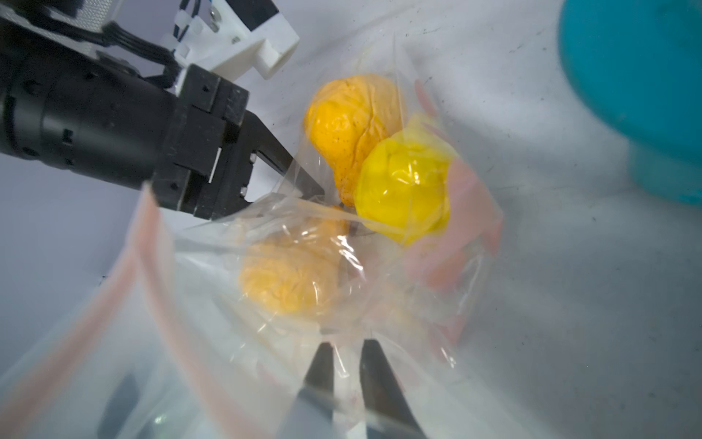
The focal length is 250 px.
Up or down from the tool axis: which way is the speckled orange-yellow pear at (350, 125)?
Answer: Up
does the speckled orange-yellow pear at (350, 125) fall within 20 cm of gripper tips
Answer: Yes
